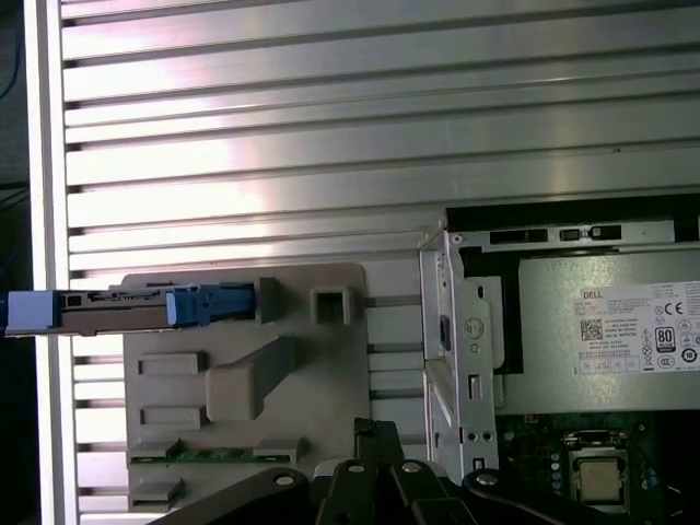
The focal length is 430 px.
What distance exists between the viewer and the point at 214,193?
389mm

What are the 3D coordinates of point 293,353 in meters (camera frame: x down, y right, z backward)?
(0.074, -0.048, -0.372)

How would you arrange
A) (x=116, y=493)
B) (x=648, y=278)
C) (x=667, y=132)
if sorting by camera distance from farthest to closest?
(x=116, y=493), (x=667, y=132), (x=648, y=278)

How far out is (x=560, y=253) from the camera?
0.21m

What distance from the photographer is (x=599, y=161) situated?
1.193 ft

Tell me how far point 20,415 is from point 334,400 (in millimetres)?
1154

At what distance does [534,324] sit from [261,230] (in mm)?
250

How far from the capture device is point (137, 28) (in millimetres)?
399

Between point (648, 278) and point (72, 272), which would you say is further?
point (72, 272)

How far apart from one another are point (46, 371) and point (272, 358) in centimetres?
25.0

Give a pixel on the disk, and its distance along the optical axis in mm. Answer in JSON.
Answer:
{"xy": [121, 310], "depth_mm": 231}

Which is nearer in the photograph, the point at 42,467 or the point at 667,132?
the point at 667,132

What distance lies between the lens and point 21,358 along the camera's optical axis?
113.4 cm

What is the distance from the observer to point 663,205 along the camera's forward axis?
19.6 centimetres

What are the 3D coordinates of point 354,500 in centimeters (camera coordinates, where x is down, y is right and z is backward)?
(5.1, 0.1, -9.5)

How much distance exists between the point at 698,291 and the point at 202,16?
16.94 inches

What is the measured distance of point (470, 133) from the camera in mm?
372

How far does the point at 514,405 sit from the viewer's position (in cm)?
21.0
